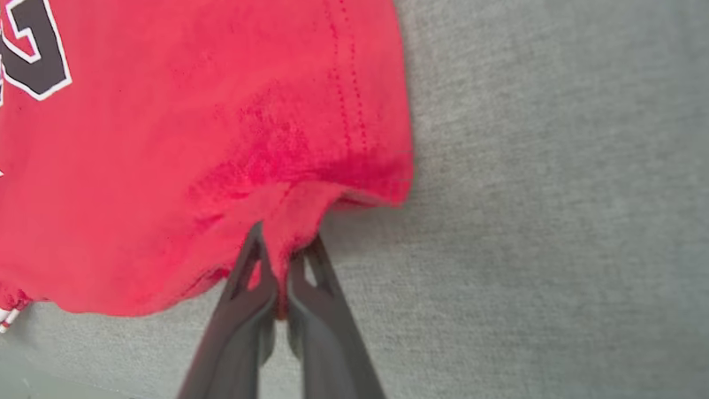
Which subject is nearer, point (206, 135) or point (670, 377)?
point (670, 377)

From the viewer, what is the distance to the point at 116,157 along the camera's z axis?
15.4 cm

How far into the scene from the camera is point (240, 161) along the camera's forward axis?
13.0cm

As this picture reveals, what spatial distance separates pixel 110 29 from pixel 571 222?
0.499 ft

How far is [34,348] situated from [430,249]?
0.264 metres

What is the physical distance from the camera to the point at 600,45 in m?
0.097

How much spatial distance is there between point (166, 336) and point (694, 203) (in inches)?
6.95

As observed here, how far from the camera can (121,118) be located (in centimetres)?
14.8

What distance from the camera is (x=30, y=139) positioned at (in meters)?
0.178

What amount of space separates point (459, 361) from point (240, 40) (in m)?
0.108

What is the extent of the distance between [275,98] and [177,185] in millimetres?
51

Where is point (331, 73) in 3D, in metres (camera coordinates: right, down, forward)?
(-0.006, -0.033, 0.114)

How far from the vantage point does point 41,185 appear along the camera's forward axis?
0.598 ft

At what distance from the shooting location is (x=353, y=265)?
13.4 centimetres

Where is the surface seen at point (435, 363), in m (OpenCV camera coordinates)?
(0.022, 0.046, 0.128)

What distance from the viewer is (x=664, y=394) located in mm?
104

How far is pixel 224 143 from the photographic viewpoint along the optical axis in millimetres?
131

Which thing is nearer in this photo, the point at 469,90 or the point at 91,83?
the point at 469,90

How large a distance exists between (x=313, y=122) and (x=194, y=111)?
0.143ft

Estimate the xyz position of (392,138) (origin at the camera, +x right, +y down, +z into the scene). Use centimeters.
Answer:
(0.9, -1.5, 11.3)
